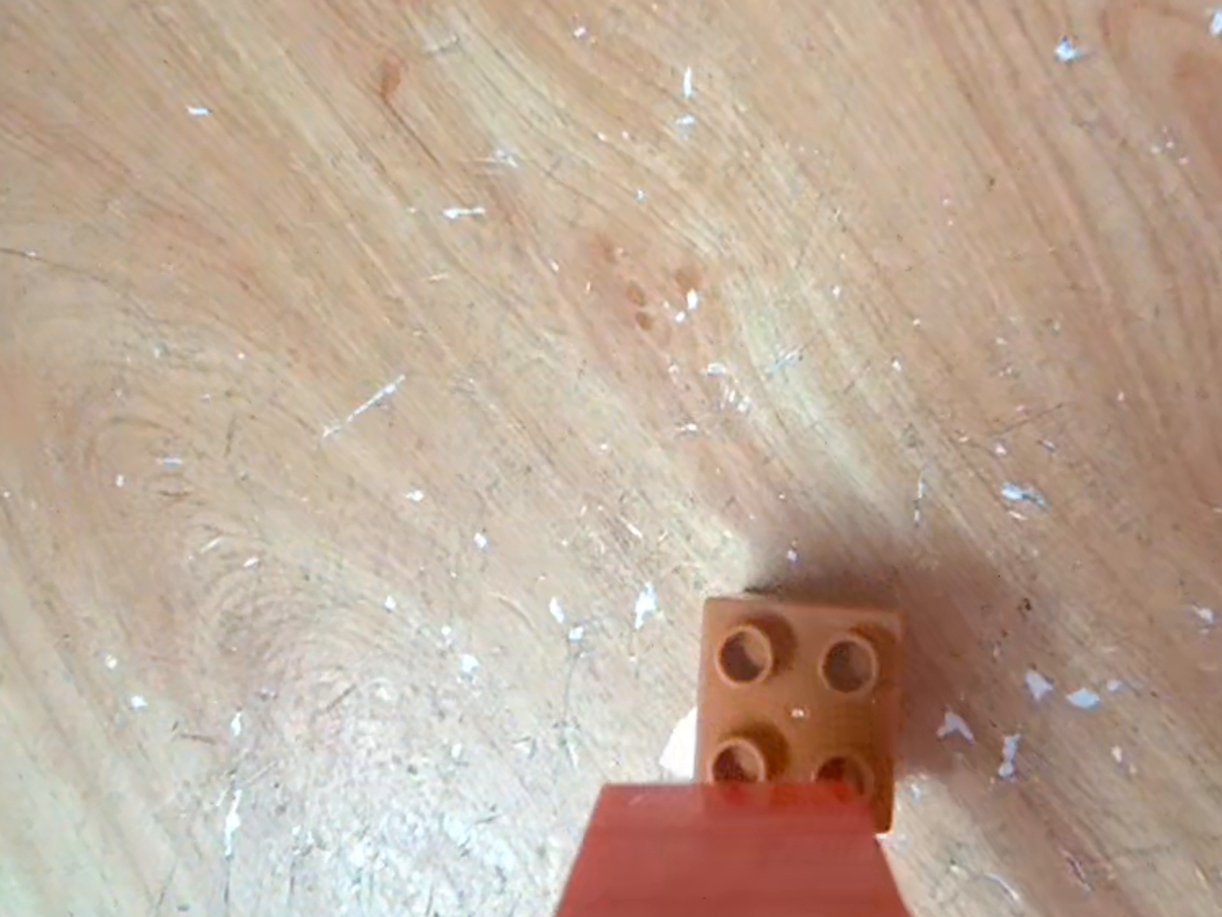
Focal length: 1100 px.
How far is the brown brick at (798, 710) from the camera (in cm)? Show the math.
Physical span ≈ 3.3 cm
Edges: (698, 702), (901, 719)
Span in pixels = √((901 − 698)² + (719 − 702)²) = 204 px
Depth = focal length × physical span / span in pixels = 1100 × 3.3 / 204 = 17.8 cm
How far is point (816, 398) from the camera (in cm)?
21.6
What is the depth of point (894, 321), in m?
0.21
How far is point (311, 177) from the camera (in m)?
0.24
